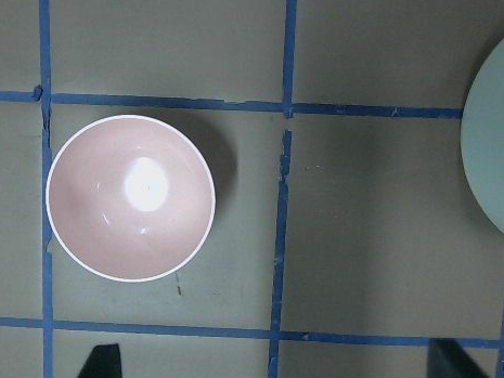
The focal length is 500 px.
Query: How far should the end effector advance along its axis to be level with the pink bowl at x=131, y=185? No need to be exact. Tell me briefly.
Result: The approach depth from the fingertips to the pink bowl at x=131, y=185 is about 0.35 m.
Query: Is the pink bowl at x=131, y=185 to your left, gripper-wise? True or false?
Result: True.
